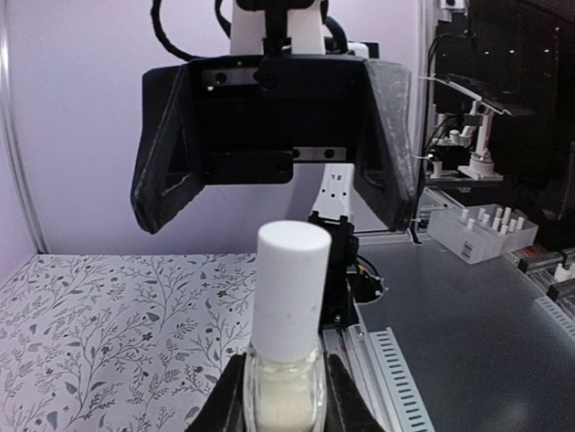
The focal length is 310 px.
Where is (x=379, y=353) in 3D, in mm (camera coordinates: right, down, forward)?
(134, 202, 413)

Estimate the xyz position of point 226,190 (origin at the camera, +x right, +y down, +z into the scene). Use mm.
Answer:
(-137, -57, 692)

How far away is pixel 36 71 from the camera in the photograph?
532mm

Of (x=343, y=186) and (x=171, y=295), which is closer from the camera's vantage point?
(x=343, y=186)

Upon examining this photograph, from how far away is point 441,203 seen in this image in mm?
939

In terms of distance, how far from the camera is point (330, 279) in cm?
50.8

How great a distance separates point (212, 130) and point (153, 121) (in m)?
0.050

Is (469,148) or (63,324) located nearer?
(63,324)

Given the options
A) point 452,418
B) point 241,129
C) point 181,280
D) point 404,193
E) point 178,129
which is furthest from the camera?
point 181,280

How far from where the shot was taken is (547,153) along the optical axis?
2.682m

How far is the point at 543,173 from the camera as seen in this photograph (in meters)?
2.588

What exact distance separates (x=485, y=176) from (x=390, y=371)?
104.1 cm

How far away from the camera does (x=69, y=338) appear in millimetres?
416

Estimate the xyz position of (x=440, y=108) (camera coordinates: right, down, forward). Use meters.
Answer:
(0.347, -0.242, 0.619)

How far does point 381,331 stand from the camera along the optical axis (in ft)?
1.493

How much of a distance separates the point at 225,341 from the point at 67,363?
0.266m

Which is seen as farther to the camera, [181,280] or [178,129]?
[181,280]

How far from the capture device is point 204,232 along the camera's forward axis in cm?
72.7

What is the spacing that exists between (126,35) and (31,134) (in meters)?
0.366

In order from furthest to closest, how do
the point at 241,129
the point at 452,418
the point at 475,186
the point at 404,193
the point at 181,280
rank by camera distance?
the point at 475,186
the point at 181,280
the point at 452,418
the point at 241,129
the point at 404,193

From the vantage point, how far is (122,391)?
1.123 feet

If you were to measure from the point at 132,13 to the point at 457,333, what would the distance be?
87.8 centimetres

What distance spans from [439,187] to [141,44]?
1068 mm
